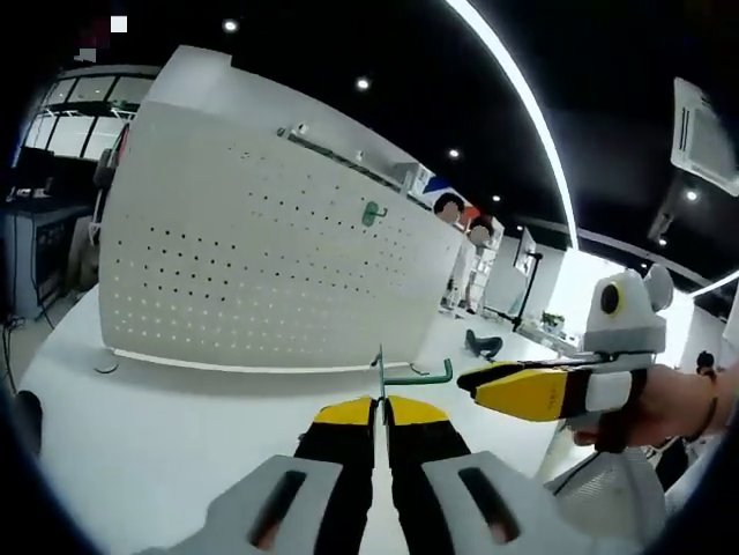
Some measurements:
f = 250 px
### Give the depth of the point at 389,204 relative to the camera. Use cm. Number only.
43.3

### Which is more close to camera, the point at 537,273 or the point at 274,192?
point at 274,192

### Checking: how far is the point at 471,362 from my camera right now in cm? Number only.
78.5

